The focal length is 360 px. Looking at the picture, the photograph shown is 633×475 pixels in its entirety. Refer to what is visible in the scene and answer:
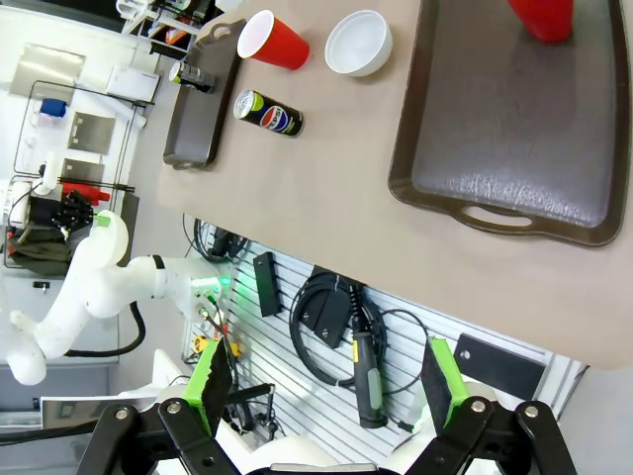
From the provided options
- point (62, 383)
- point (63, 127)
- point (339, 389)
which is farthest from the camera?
point (62, 383)

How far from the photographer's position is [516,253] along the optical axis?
36.0 cm

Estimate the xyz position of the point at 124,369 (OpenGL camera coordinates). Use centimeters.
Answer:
(-251.4, -158.0, -391.4)

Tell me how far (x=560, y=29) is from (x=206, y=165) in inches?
29.84

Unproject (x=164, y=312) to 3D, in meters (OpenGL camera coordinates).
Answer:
(-1.428, -0.607, -3.024)

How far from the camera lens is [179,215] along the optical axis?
9.135 feet

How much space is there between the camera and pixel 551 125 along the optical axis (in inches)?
13.03

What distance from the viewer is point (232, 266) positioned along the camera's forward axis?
95.6 cm

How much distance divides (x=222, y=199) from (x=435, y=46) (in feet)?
1.744

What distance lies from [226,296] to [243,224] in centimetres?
33.8

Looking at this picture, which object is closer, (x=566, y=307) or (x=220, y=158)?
(x=566, y=307)

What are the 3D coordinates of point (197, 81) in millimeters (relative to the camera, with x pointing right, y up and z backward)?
(-296, 390, -761)

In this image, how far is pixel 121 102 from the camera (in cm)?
327.1

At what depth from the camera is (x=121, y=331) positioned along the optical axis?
13.012 feet

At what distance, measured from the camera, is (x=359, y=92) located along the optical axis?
1.713 ft

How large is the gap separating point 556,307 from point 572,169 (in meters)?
0.149

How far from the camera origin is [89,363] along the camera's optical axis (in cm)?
394.9

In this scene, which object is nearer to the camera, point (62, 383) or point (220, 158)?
point (220, 158)

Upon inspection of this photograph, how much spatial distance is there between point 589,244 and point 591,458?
3.818 feet

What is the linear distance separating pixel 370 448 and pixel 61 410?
80.6cm

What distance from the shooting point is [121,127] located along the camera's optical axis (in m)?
3.399

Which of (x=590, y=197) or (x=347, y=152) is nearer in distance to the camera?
(x=590, y=197)

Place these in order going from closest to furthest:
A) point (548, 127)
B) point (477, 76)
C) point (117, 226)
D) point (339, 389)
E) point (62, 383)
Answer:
point (548, 127)
point (477, 76)
point (117, 226)
point (339, 389)
point (62, 383)
